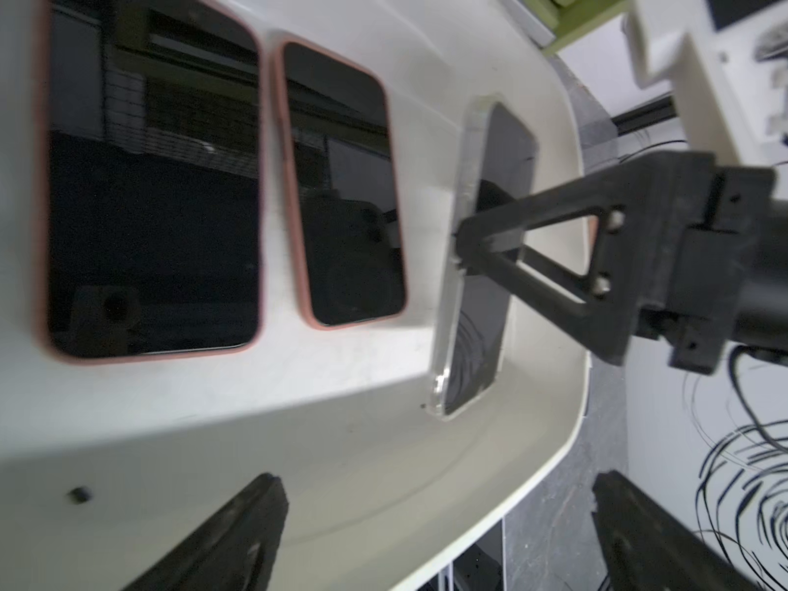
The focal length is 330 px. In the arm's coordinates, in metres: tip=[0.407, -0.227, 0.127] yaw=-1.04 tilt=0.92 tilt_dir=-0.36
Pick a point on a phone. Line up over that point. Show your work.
Phone: at (330, 97)
Going straight down, the gripper lands at: (283, 409)
Error right in the picture: about 0.019 m
Error up in the picture: about 0.165 m
Picture right, in the arm's axes = (cos(yaw), sin(yaw)) = (cos(-1.04), sin(-1.04)) = (0.506, -0.862)
Picture up, in the arm's axes = (-sin(yaw), cos(yaw)) = (0.862, 0.506)
Move = error right * picture right + error up * picture up = 0.019 * (0.506, -0.862) + 0.165 * (0.862, 0.506) = (0.152, 0.067) m
Target = tip + move = (0.407, -0.227) + (0.152, 0.067) = (0.559, -0.160) m
Distance to move = sqrt(0.152^2 + 0.067^2) = 0.166 m
Lined up before moving (within 0.02 m)? 0.166 >= 0.02, so no
